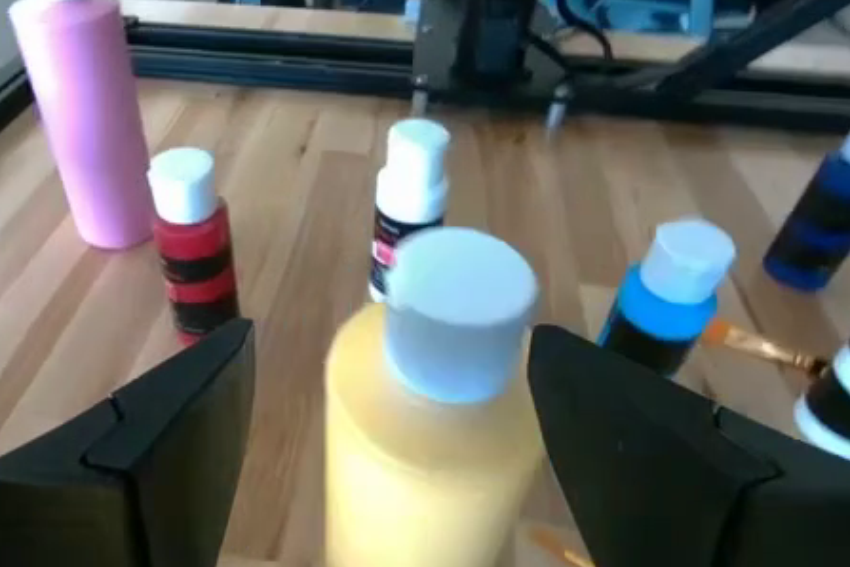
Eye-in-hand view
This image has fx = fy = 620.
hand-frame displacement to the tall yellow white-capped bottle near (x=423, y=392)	right by 1 cm, down by 1 cm, forward by 1 cm
